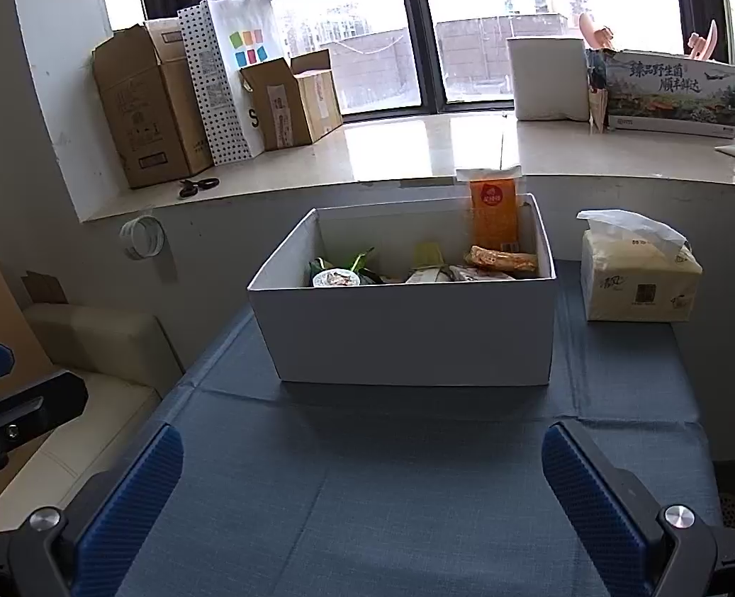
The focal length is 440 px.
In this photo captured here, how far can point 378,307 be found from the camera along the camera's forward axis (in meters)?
0.389

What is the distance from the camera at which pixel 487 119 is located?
890 millimetres

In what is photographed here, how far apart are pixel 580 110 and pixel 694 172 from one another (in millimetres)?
358

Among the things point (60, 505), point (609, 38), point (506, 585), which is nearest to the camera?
point (506, 585)

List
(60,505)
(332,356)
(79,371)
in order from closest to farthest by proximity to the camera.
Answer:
(332,356)
(60,505)
(79,371)

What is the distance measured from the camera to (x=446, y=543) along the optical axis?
0.932 ft

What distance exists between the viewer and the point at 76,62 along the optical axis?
2.541 ft

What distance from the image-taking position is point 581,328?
1.497ft

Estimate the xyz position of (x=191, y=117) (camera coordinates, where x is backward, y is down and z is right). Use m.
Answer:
(-0.890, -0.419, -0.406)

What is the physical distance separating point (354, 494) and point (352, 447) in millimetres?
52

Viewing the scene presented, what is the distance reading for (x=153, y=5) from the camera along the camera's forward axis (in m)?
0.996

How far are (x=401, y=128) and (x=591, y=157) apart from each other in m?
0.473

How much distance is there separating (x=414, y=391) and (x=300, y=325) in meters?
0.132

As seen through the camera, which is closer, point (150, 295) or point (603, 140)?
point (603, 140)

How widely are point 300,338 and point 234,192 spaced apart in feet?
1.309

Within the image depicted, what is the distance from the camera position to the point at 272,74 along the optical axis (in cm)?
86.4

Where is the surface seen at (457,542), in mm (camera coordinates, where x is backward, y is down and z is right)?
(-283, 181, 68)

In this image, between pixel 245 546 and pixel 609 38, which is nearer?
pixel 245 546

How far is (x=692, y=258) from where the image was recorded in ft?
1.283

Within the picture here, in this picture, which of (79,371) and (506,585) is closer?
(506,585)

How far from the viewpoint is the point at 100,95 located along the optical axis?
0.863m

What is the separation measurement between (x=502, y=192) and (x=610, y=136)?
36.8cm

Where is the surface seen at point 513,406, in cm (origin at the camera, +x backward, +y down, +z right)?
(-38.5, 10.1, 13.7)
